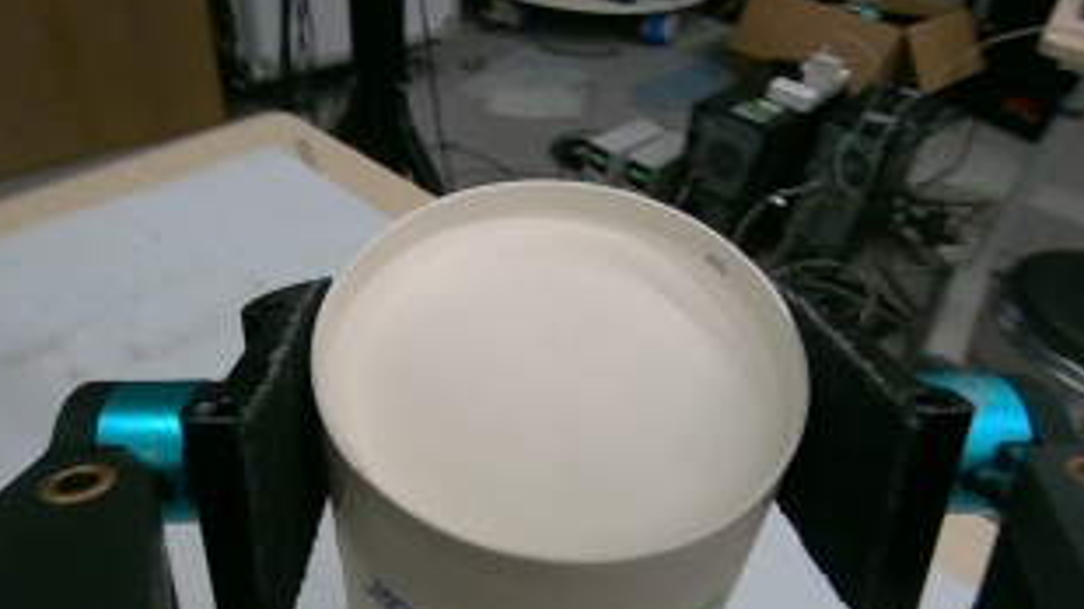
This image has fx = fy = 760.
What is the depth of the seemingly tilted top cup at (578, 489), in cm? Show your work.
Real size ≈ 4.9 cm
Edges: (333, 489), (778, 489)
Size in the image = 778 - 333 = 445 px
Depth = focal length * real size / size in the image = 760 * 4.9 / 445 = 8.4 cm
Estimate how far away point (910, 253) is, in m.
1.837
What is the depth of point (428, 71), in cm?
247.9
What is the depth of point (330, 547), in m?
0.390
